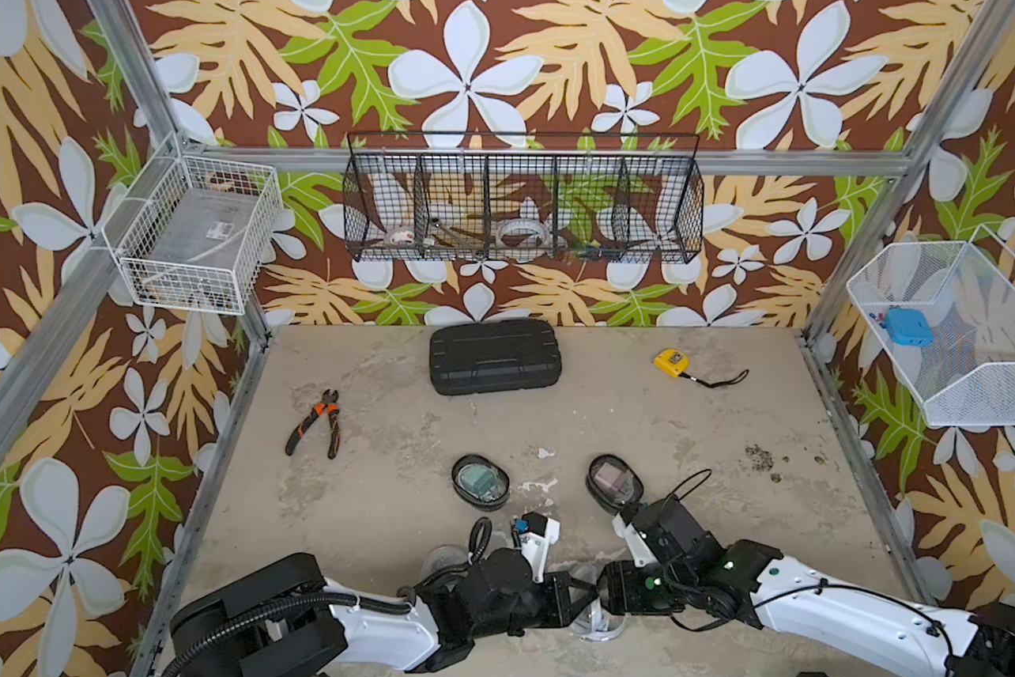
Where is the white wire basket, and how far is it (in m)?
(196, 232), 0.873 m
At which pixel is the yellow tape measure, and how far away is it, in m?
(674, 362), 1.159 m
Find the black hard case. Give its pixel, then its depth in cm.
(498, 354), 112.0 cm
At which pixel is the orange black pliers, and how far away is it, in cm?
(330, 405), 109.4 cm
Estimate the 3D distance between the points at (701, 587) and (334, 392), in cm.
76.0
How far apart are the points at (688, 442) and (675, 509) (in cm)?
42.2
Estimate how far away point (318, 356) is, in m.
1.198
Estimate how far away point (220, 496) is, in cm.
99.9
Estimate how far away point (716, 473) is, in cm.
102.0
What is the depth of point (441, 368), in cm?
109.6
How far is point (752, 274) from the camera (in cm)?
116.9
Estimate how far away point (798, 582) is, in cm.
56.9
